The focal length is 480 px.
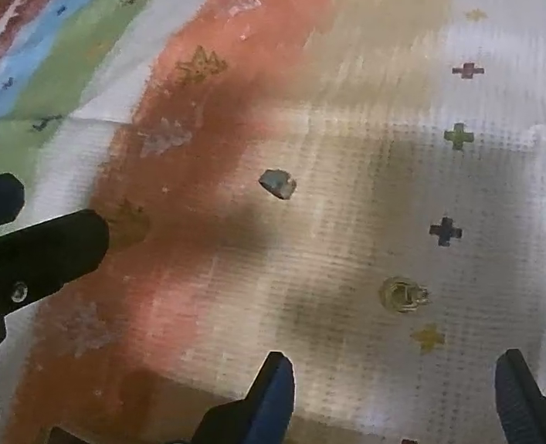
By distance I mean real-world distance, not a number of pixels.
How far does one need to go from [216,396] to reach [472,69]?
0.241 m

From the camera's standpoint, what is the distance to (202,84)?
330 mm

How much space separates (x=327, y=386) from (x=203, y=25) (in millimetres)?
295

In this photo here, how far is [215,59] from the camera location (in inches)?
13.35

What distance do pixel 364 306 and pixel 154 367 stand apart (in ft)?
0.378

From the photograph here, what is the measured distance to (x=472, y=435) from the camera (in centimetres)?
17.8

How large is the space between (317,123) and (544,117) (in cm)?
13.4

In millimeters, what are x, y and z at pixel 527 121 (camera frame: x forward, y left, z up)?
(238, -141, 60)

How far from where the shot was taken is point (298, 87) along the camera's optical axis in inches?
11.87

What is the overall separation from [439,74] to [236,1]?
0.626 ft

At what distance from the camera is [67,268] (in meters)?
0.122

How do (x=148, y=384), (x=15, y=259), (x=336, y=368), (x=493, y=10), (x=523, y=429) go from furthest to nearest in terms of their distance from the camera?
(x=493, y=10) → (x=148, y=384) → (x=336, y=368) → (x=15, y=259) → (x=523, y=429)

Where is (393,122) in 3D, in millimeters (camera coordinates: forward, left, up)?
(265, -68, 58)

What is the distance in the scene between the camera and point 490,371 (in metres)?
0.188

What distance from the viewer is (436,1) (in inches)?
12.15

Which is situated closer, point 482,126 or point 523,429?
point 523,429

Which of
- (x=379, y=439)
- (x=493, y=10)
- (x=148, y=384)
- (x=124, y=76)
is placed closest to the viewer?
(x=379, y=439)

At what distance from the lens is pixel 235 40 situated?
34.4cm

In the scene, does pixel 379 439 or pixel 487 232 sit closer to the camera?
pixel 379 439

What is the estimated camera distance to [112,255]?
0.280 meters

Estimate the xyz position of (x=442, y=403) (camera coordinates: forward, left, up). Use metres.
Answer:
(0.190, -0.072, -0.081)

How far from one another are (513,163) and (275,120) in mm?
145

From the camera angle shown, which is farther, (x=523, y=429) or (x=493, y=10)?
(x=493, y=10)
